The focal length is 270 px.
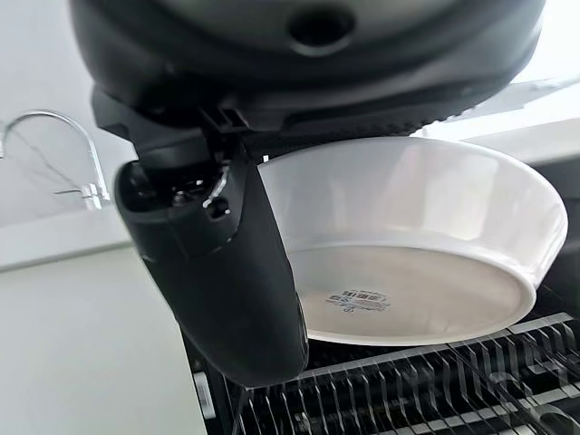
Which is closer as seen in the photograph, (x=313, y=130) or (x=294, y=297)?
(x=313, y=130)

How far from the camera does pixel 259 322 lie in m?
0.075

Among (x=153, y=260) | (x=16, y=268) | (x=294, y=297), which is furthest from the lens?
(x=16, y=268)

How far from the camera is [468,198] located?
0.105 metres

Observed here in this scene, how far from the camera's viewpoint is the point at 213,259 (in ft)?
0.202

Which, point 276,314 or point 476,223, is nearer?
point 276,314

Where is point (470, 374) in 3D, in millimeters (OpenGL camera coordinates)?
(249, -207, -379)

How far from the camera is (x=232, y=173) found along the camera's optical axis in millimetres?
61

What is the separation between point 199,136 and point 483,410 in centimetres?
51.4

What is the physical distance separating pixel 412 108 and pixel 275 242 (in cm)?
4.5

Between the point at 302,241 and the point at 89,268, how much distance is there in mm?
348

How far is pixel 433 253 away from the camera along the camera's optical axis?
0.361 ft

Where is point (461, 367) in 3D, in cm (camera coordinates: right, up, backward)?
(23.7, -19.7, -37.9)

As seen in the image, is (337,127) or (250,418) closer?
(337,127)

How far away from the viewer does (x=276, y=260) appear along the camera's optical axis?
7.6cm

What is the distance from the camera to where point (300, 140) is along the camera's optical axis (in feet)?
0.282

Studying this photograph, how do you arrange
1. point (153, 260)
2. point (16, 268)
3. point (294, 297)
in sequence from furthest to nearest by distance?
point (16, 268)
point (294, 297)
point (153, 260)

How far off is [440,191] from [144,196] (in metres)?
0.100

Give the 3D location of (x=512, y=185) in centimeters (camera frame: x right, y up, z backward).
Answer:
(8.6, 1.6, -10.6)

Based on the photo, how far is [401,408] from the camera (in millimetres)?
377

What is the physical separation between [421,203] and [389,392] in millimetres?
371

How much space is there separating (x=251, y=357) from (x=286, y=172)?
7.2cm

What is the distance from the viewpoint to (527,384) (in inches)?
14.75
